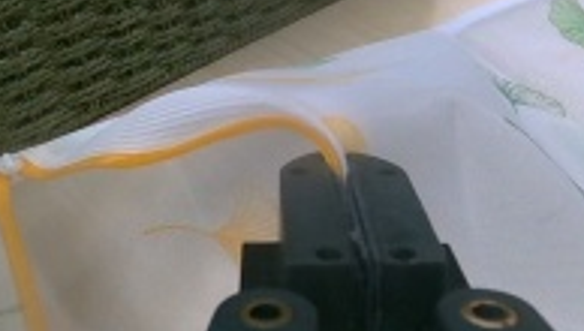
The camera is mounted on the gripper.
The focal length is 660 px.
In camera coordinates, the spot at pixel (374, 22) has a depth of 0.37 m.
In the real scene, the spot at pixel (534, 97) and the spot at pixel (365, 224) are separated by 0.25 m, point to point.
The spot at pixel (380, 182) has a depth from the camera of 0.10 m.
